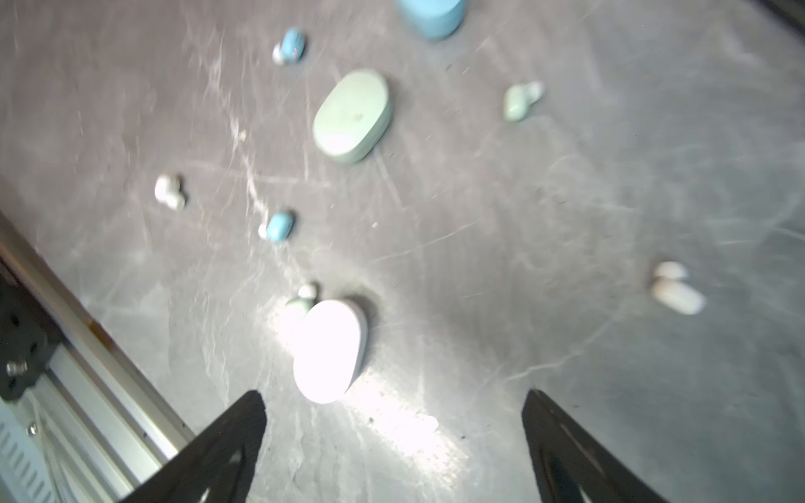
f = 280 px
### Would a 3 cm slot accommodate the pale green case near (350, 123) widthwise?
No

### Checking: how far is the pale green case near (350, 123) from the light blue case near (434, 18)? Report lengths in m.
0.087 m

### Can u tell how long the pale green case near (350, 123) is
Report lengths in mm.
62 mm

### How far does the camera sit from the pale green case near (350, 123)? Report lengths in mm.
188 mm

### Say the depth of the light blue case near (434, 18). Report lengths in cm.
18.8 cm

